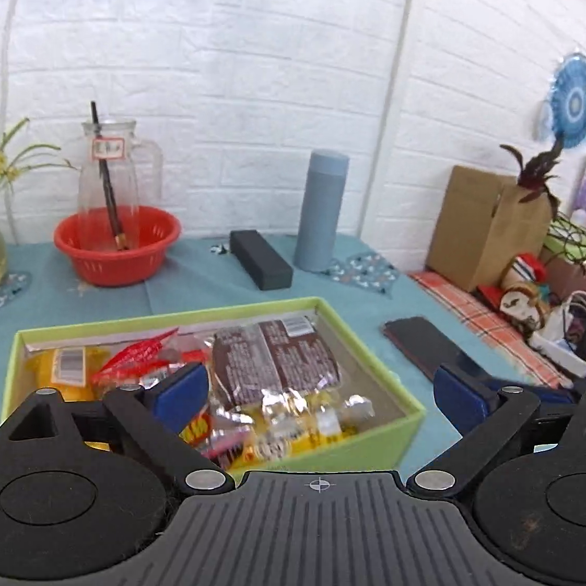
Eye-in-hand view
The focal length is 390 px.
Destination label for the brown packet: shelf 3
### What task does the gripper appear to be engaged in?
The gripper appears to be approaching the table, possibly to pick up or place a packaged item, although the exact task is not certain.

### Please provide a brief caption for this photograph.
A gripper faces a table that holds an open box of packaged items and various household objects.

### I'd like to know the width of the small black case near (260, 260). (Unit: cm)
about 5.7 cm

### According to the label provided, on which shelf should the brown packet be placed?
The brown packet should be placed on shelf 3.

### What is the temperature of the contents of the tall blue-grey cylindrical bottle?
The temperature of anything inside the bottle cannot be determined from the photograph.

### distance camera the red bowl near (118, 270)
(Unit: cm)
about 45.5 cm

